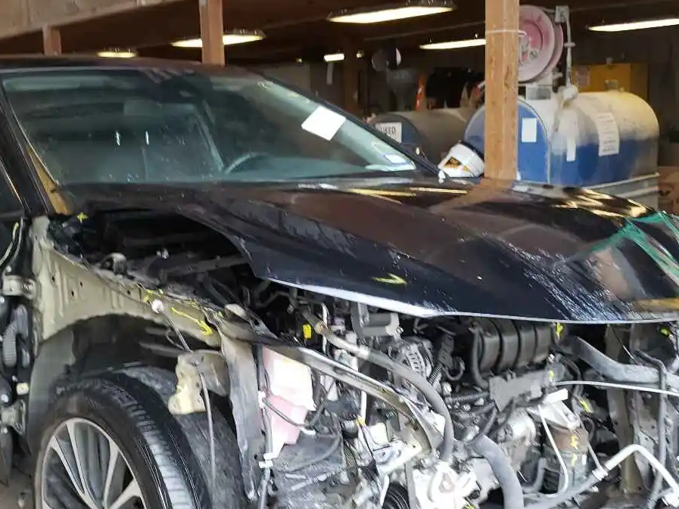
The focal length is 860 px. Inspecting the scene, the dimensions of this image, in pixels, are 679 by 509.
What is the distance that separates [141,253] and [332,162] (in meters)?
0.90

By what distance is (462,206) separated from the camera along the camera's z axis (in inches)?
87.5

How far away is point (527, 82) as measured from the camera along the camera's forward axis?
22.4 feet

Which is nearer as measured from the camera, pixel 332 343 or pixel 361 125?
pixel 332 343

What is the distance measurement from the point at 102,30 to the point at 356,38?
12.6ft

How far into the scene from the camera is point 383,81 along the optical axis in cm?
1367

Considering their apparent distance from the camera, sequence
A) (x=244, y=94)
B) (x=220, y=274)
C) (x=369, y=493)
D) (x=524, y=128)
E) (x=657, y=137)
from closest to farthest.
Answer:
(x=369, y=493) → (x=220, y=274) → (x=244, y=94) → (x=524, y=128) → (x=657, y=137)

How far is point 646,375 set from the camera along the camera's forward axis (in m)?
2.36

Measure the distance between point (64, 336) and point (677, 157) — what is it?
11.0 metres

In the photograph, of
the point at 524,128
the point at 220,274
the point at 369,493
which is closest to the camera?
the point at 369,493

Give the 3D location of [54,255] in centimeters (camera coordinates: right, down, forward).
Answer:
(-74, 0, 218)

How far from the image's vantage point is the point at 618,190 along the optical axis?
801 centimetres

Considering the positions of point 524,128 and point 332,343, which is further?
point 524,128

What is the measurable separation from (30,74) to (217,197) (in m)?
0.99

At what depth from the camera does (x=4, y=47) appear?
34.2 feet

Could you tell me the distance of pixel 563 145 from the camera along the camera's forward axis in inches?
272

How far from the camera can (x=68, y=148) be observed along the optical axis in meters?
2.49

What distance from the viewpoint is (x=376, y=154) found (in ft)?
10.2

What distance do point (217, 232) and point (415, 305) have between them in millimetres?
537

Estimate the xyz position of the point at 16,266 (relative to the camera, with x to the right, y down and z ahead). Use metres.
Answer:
(-0.88, 0.03, 2.28)

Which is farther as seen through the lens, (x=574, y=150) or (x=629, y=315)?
(x=574, y=150)

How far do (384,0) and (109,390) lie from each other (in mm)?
6317

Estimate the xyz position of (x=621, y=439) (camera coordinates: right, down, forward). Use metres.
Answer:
(0.79, 0.52, 2.47)
